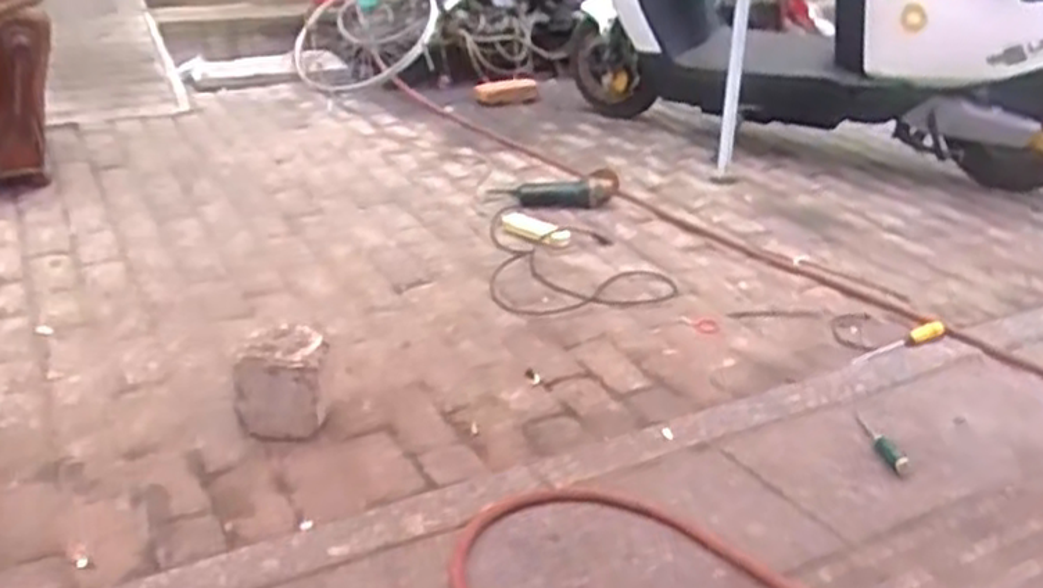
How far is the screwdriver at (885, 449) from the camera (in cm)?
157.8
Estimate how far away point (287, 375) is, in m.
1.504
